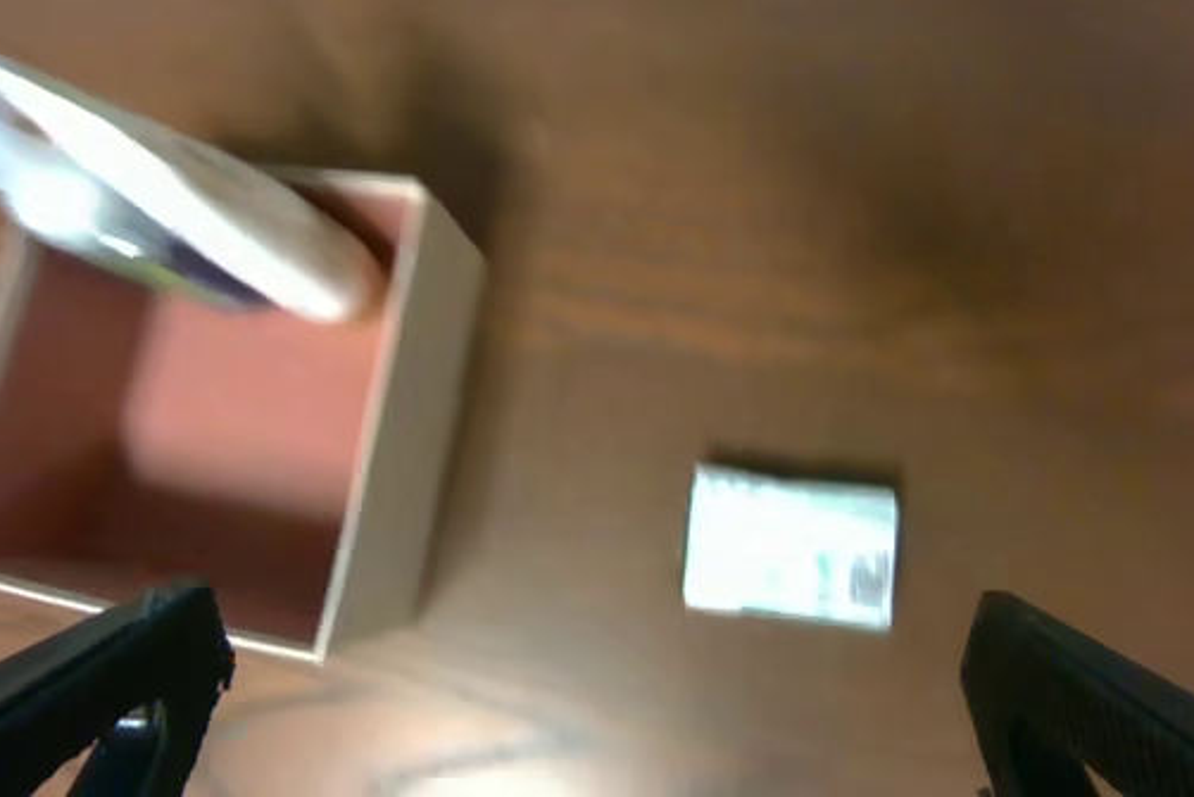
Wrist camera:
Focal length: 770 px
Quick question, how long is the small green-and-white packet?
[a] 0.024 m
[b] 0.085 m
[c] 0.045 m
Answer: [b]
Compared to 0.03 m, is the small green-and-white packet wider?
[a] Yes
[b] No
Answer: [a]
